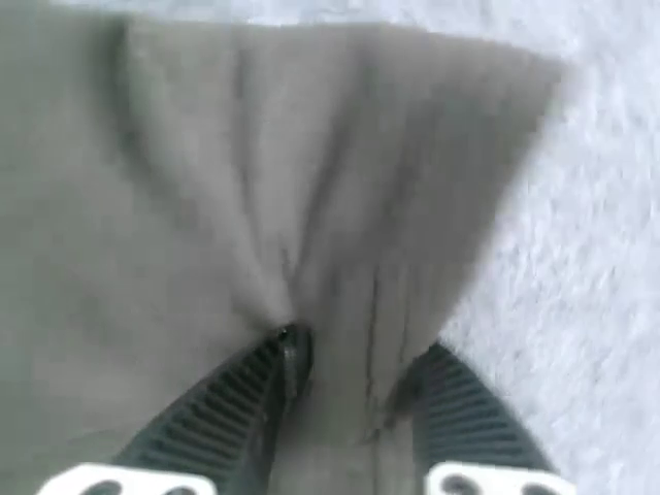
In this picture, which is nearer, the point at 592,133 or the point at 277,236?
the point at 277,236

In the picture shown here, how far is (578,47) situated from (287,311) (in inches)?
6.05

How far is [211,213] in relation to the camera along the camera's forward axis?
0.13 metres

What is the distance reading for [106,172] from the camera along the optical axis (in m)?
0.13

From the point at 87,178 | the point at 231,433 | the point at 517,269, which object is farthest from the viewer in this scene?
the point at 517,269

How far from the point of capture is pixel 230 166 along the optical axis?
129 millimetres

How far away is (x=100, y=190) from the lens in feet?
0.42

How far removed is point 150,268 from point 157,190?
0.075ft

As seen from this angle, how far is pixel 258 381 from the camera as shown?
0.337 feet

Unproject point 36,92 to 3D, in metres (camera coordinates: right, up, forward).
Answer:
(-0.078, 0.040, 0.119)

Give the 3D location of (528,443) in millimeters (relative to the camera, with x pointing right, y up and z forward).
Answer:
(34, -35, 84)

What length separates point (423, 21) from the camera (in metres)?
0.15

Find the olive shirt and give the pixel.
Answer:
(258, 165)

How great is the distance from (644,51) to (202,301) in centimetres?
20.6

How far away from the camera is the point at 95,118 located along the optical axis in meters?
0.12

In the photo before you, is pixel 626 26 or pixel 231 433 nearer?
pixel 231 433

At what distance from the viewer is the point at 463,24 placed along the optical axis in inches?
6.34
